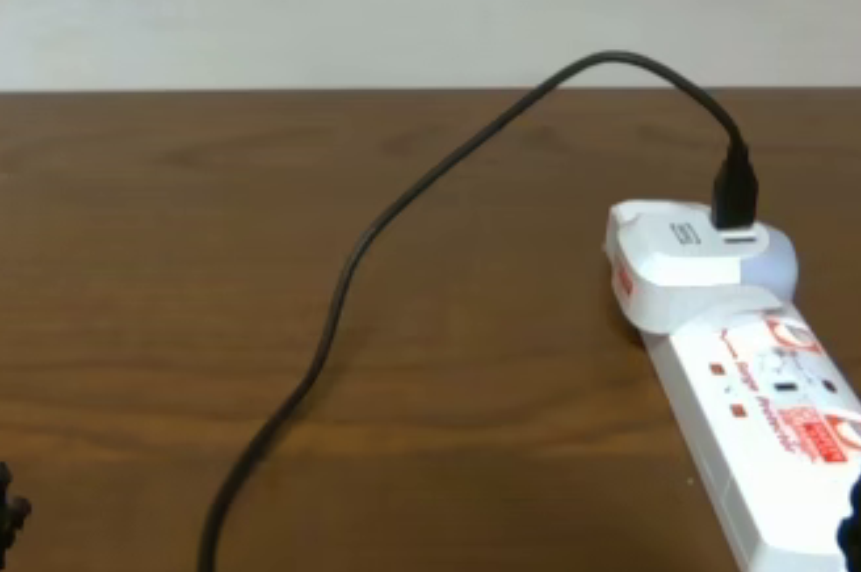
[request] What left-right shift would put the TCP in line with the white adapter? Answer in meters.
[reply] right 0.129
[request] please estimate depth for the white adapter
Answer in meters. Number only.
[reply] 0.301
